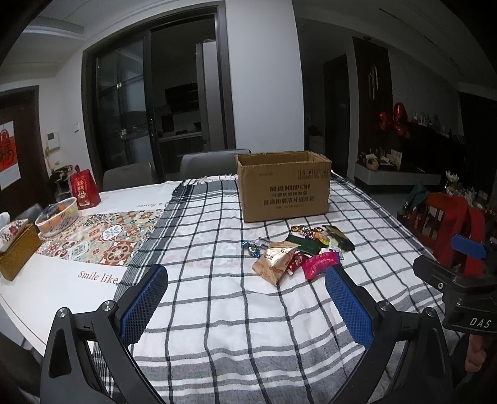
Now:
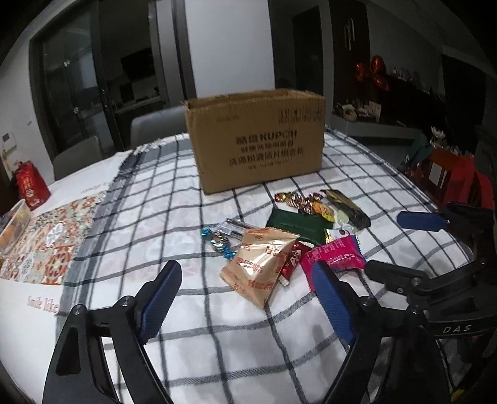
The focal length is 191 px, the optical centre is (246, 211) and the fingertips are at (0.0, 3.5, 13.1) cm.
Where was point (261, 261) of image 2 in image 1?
[278, 256]
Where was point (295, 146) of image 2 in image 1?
[308, 195]
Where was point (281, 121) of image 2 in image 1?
[299, 178]
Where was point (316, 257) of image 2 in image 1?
[311, 261]
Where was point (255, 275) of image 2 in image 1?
[273, 263]
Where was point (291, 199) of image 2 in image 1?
[302, 230]
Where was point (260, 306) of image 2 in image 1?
[274, 284]
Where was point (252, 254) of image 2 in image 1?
[272, 252]
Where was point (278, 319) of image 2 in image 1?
[284, 292]
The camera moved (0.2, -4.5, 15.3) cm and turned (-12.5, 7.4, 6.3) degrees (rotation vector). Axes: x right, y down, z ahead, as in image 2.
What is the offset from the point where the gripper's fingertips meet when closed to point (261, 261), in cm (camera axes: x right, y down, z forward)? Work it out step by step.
Match in image 1: (278, 256)
Lens distortion: small
Without the rotation = (278, 256) rotated by (12.5, -7.4, -6.3) degrees = (255, 211)
Disparity in y = 211 − 261 = -50 px
Pixels from centre = 211 − 211 = 0 px
Depth = (focal length × move down − pixels from centre × move ahead) / disparity = (191 × (-4.5) − 0 × 15.3) / (-50) = (-859.5 − 0) / (-50) = -859.5 / (-50) = 17.2 cm
Right of the camera ≈ 1.4 cm
Down from the camera ≈ 4.7 cm
Offset = (right, down, depth) − fingertips = (1.4, 4.7, 17.2) − (0.0, 3.5, 13.1) = (1.4, 1.2, 4.1) cm
Is that point where the fingertips would close? no
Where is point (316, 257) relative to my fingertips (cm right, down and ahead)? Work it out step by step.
Match in image 1: (311, 261)
Lens distortion: small
Without the rotation = (311, 261) rotated by (12.5, -7.4, -6.3) degrees = (286, 212)
Disparity in y = 212 − 257 = -45 px
Pixels from centre = 212 − 211 = 1 px
Depth = (focal length × move down − pixels from centre × move ahead) / disparity = (191 × (-4.5) − 1 × 15.3) / (-45) = (-859.5 − 15.3) / (-45) = -874.8 / (-45) = 19.4 cm
Right of the camera ≈ 7.7 cm
Down from the camera ≈ 5.0 cm
Offset = (right, down, depth) − fingertips = (7.7, 5.0, 19.4) − (0.0, 3.5, 13.1) = (7.7, 1.5, 6.3) cm
Is that point where the fingertips would close? no
